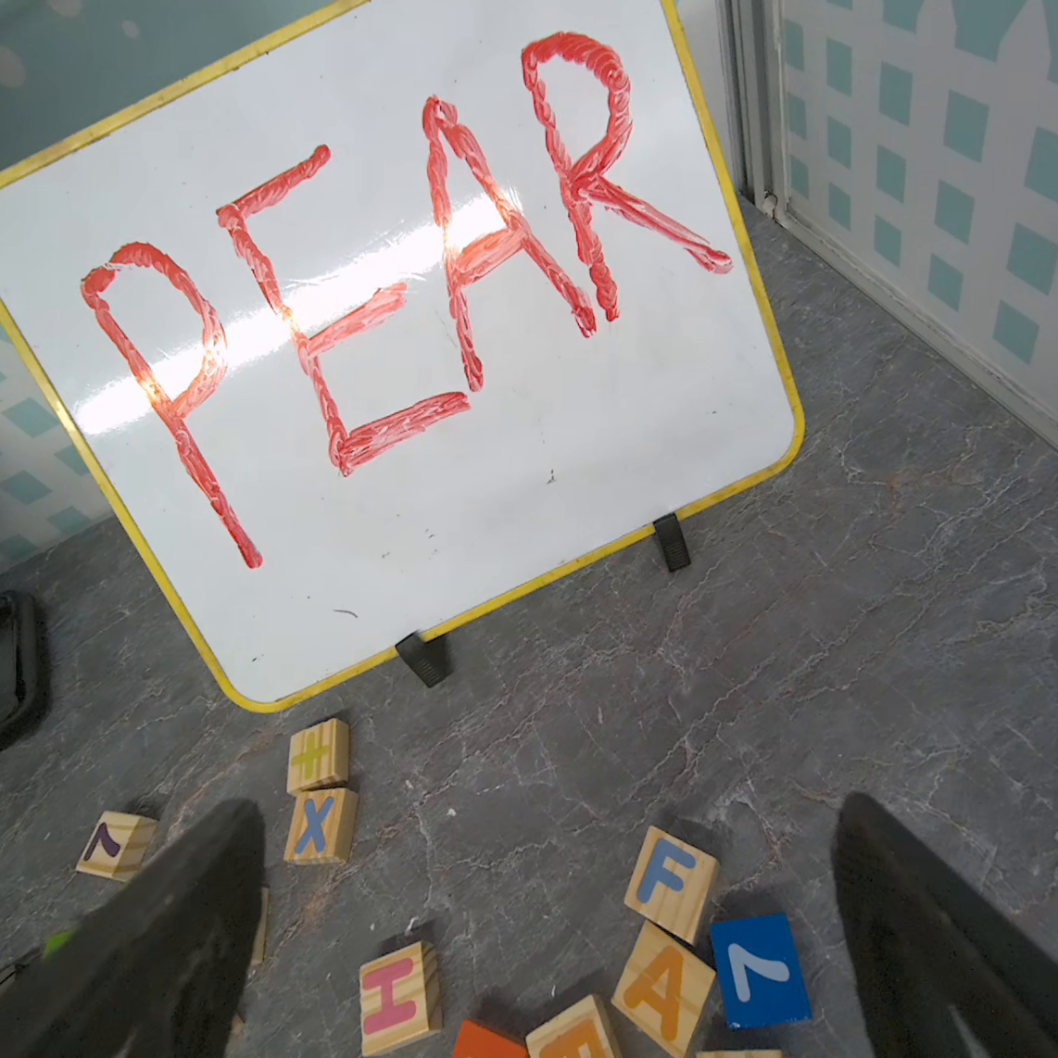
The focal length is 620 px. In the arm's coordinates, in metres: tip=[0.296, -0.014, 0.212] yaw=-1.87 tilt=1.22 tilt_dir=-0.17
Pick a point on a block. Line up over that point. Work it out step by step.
Block: at (663, 988)
Where the gripper would land: (722, 994)
Error right in the picture ≈ -0.022 m
Error up in the picture ≈ 0.003 m
Picture right, in the arm's axes = (cos(yaw), sin(yaw)) = (cos(-1.87), sin(-1.87)) = (-0.295, -0.956)
Picture up, in the arm's axes = (-sin(yaw), cos(yaw)) = (0.956, -0.295)
Move = error right × picture right + error up × picture up = -0.022 × (-0.295, -0.956) + 0.003 × (0.956, -0.295) = (0.009, 0.020) m
New position = tip + move = (0.296, -0.014) + (0.009, 0.020) = (0.305, 0.006) m
Length of the move = √(0.009² + 0.020²) = 0.022 m
Lined up already (within 0.02 m)? 0.022 ≥ 0.02, so no
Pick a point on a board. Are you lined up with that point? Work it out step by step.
Board: at (541, 493)
Where the gripper would land: (722, 994)
Error right in the picture ≈ -0.056 m
Error up in the picture ≈ 0.203 m
Picture right, in the arm's axes = (cos(yaw), sin(yaw)) = (cos(-1.87), sin(-1.87)) = (-0.295, -0.956)
Picture up, in the arm's axes = (-sin(yaw), cos(yaw)) = (0.956, -0.295)
Move = error right × picture right + error up × picture up = -0.056 × (-0.295, -0.956) + 0.203 × (0.956, -0.295) = (0.211, -0.006) m
New position = tip + move = (0.296, -0.014) + (0.211, -0.006) = (0.507, -0.020) m
Length of the move = √(0.211² + (-0.006)²) = 0.211 m
Lined up (within 0.02 m)? 0.211 ≥ 0.02, so no
